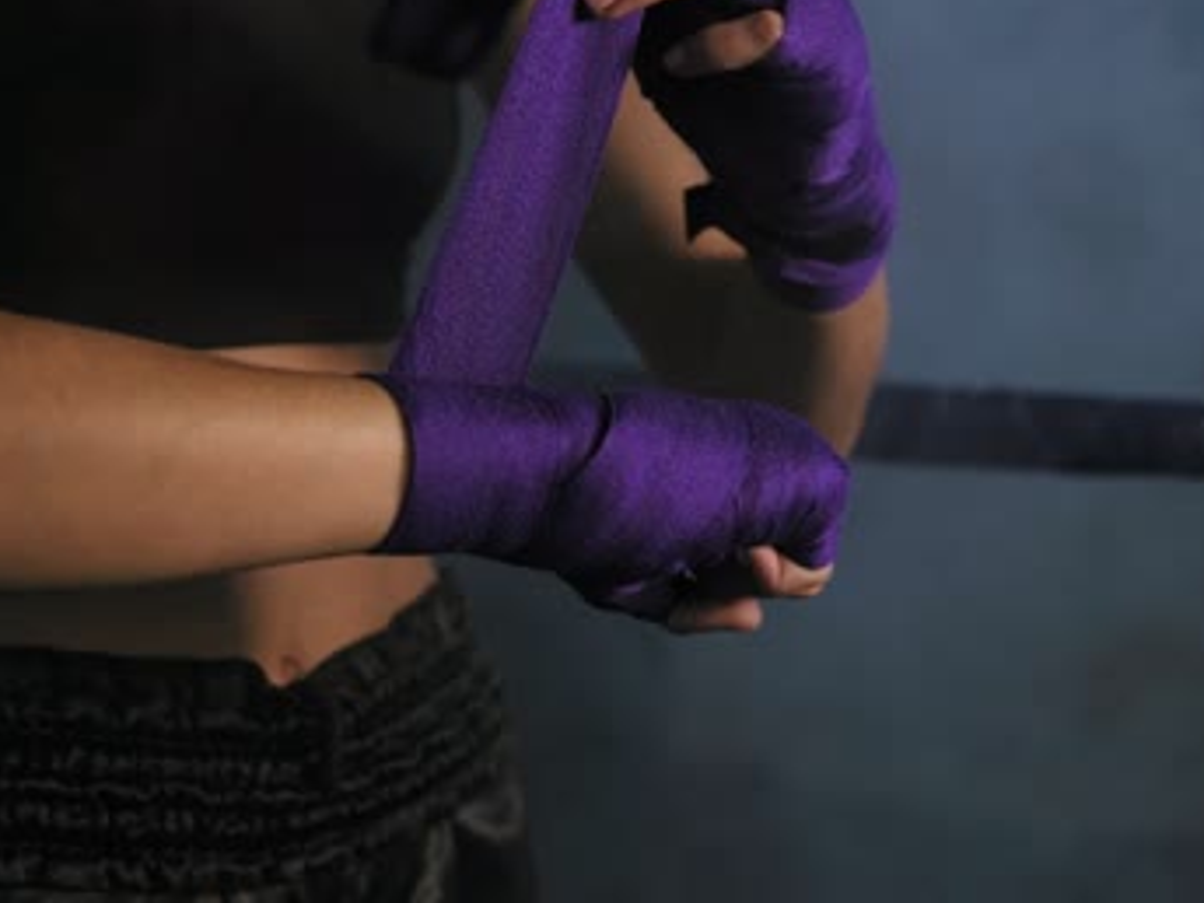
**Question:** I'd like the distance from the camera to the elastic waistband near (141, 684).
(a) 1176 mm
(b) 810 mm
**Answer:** (a)

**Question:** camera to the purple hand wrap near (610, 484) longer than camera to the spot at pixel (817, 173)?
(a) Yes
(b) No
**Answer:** (b)

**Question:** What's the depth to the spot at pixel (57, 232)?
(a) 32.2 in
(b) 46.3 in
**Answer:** (b)

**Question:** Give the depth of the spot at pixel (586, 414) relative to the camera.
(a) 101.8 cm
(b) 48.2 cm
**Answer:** (a)

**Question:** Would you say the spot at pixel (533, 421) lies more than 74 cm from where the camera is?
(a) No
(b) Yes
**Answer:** (b)

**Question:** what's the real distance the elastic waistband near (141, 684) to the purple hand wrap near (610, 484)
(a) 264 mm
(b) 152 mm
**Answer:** (a)

